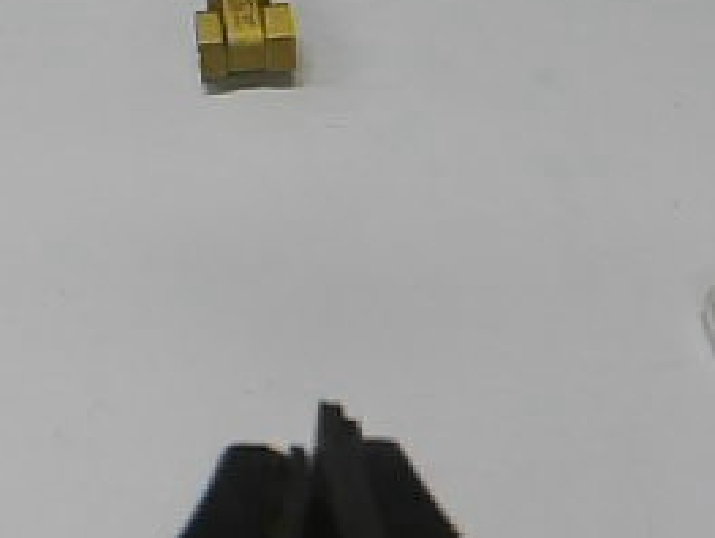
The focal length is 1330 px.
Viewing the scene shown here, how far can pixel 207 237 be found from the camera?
0.428 m

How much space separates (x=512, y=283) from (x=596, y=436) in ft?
0.189

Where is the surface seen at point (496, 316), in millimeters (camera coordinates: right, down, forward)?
(43, 15, 413)

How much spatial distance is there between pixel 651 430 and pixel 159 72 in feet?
0.695

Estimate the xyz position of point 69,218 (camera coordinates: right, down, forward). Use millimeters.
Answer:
(-94, -16, 432)

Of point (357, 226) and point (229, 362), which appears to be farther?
point (357, 226)

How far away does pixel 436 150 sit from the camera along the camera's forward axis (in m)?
0.454

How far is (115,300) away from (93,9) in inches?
5.32

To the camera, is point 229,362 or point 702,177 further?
point 702,177

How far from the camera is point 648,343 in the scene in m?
0.408

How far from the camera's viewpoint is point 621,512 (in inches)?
14.70

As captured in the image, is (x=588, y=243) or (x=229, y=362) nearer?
(x=229, y=362)

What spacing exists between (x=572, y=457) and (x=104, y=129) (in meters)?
0.194

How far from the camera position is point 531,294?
0.418 meters

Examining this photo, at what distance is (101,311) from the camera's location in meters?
0.410

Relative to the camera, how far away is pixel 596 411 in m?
0.393

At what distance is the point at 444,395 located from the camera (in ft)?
1.295

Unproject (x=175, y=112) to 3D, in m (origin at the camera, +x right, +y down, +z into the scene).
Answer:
(-0.064, -0.055, 0.462)

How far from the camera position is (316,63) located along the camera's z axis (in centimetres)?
47.8

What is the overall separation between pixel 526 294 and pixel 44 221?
0.514 feet

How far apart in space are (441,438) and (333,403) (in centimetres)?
3.3
